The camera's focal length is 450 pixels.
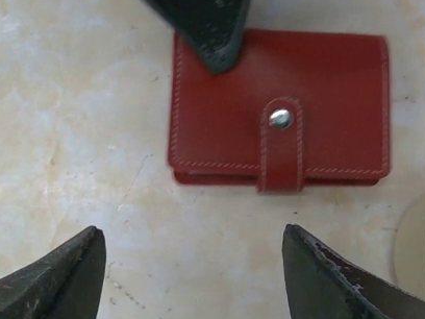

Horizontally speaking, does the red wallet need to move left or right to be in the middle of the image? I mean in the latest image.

left

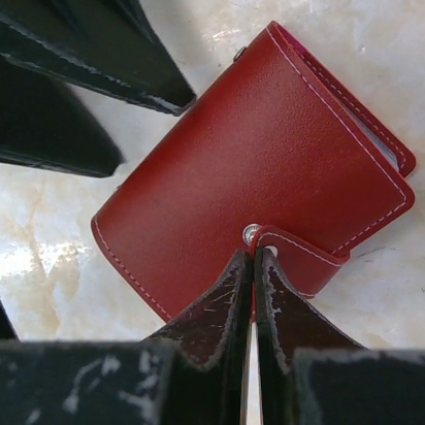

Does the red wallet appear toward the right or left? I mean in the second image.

right

